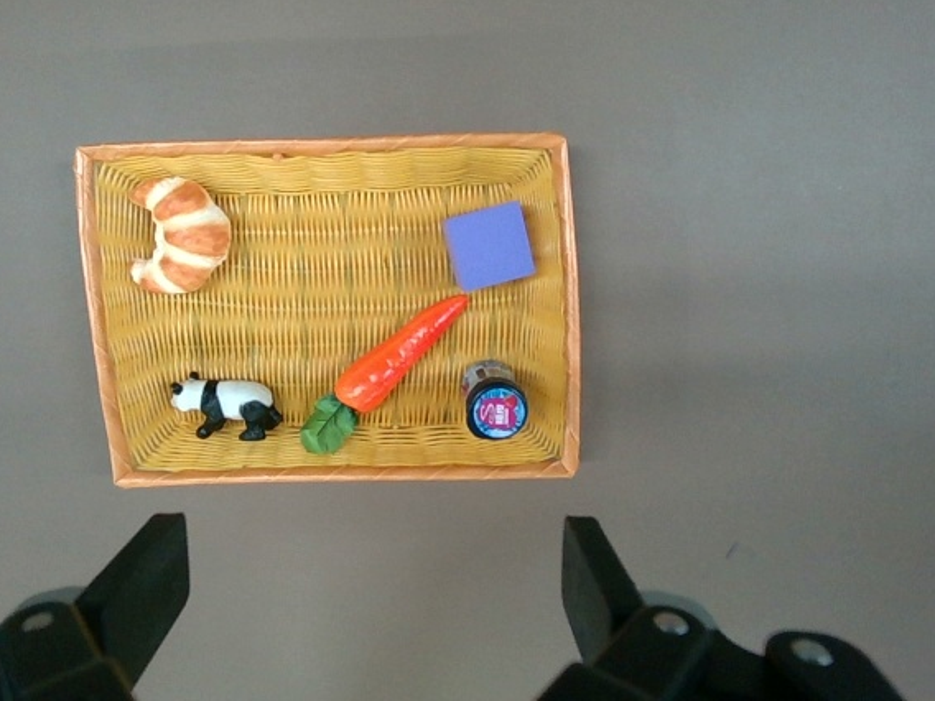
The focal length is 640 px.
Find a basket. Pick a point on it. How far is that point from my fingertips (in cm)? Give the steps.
Where the fingertips would meet: pixel (375, 554), depth ≈ 16.4 cm
Basket: pixel (338, 257), depth ≈ 57.3 cm
Forward = object depth - fingertip depth = 57.3 - 16.4 = 40.9 cm
Right of the fingertips ≈ -5.9 cm
Down from the fingertips ≈ -11.2 cm
Straight-line distance = √(forward² + right² + down²) = √(40.9² + (-5.9)² + (-11.2)²) = 42.8 cm
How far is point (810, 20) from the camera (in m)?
0.553
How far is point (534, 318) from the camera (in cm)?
56.1
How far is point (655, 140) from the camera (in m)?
0.565
